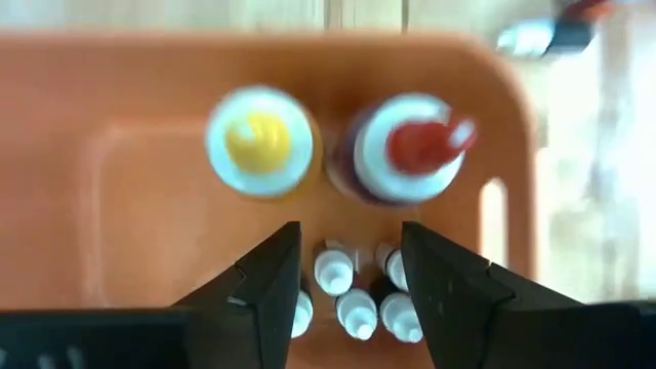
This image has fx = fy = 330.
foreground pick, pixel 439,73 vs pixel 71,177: pixel 439,73
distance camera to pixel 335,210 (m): 0.182
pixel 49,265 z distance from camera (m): 0.154
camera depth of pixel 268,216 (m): 0.180
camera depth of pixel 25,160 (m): 0.140
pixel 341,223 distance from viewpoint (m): 0.182
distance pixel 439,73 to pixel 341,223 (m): 0.094
